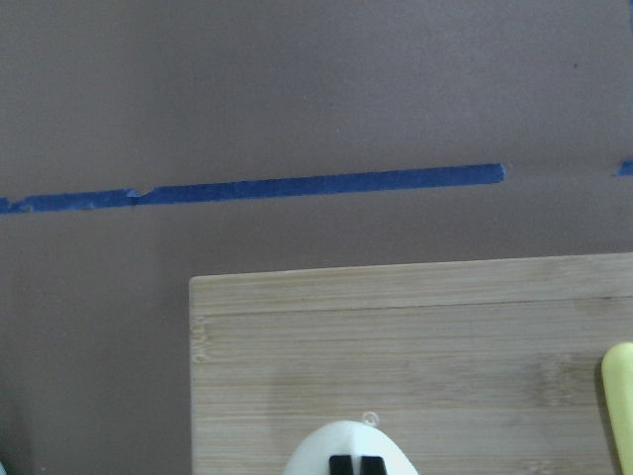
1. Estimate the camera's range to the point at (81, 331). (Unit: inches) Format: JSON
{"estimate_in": 10.1}
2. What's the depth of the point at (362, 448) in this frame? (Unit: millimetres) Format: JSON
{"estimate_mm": 161}
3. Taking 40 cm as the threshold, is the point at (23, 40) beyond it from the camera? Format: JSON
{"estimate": false}
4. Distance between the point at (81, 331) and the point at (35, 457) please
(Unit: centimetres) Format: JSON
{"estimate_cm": 7.4}
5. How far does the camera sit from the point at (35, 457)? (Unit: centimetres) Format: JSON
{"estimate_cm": 25.2}
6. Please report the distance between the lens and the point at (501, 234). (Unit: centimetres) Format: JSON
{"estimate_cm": 23.0}
